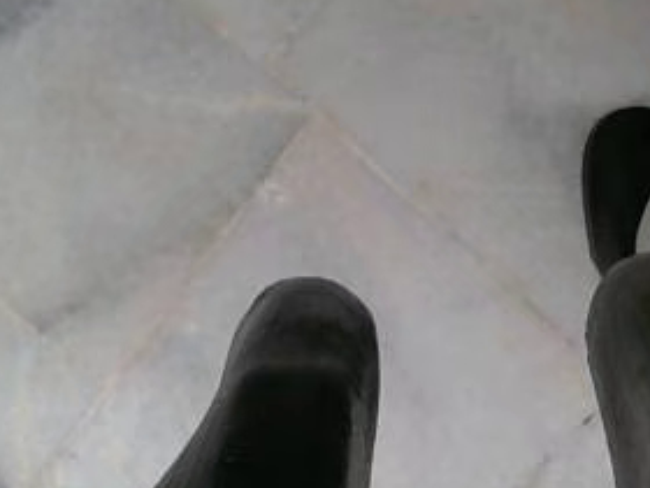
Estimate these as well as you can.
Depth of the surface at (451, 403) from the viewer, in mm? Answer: Looks like 634 mm.
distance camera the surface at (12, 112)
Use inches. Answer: Roughly 26.5 in from the viewpoint.
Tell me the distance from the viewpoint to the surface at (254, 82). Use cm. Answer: The depth is 63.7 cm.
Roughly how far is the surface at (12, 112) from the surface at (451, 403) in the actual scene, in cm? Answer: They're about 35.9 cm apart.
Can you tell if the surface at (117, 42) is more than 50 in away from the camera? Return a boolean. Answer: false
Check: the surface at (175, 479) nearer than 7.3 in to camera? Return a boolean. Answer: true
